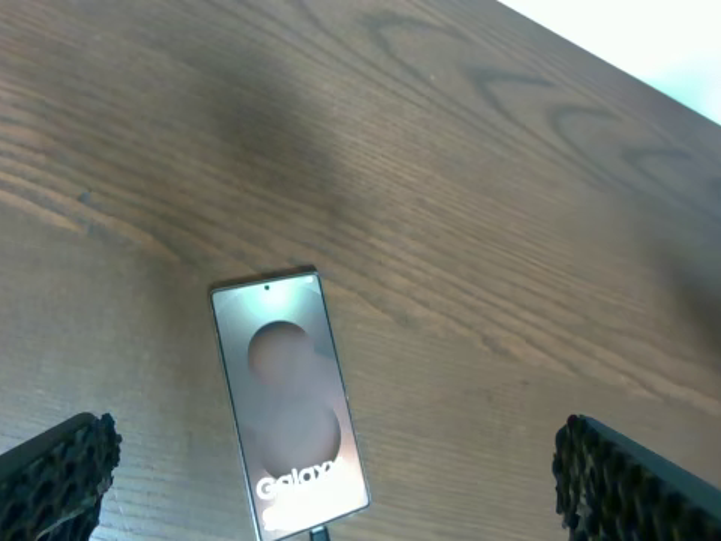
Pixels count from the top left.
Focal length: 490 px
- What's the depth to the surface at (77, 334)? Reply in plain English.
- The camera is 0.282 m from the surface at (77, 334).
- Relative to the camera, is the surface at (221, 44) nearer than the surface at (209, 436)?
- No.
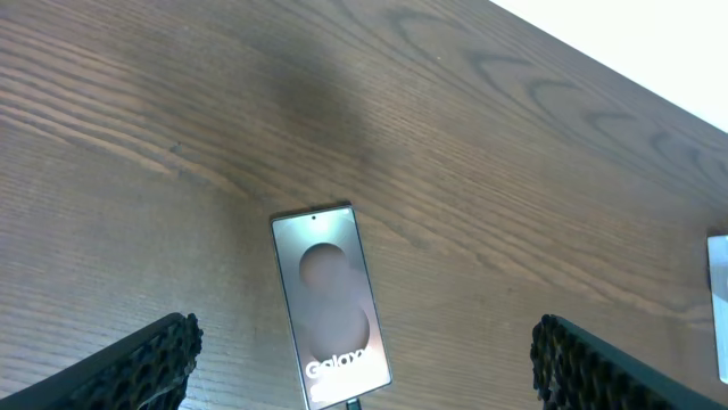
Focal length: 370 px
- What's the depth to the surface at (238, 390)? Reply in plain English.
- The camera is 0.287 m from the surface at (238, 390).
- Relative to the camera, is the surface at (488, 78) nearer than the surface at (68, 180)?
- No.
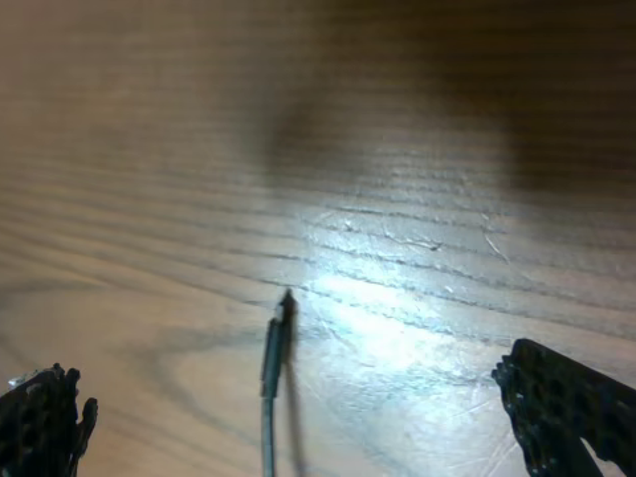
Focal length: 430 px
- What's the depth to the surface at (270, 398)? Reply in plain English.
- The camera is 0.174 m from the surface at (270, 398).
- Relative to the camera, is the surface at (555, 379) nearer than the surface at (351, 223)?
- Yes.
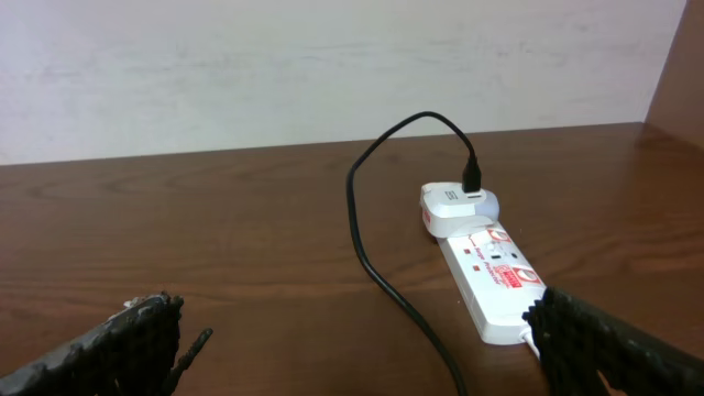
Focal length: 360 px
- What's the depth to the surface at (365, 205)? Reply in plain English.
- The camera is 0.450 m from the surface at (365, 205).
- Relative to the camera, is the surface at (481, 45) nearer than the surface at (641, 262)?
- No.
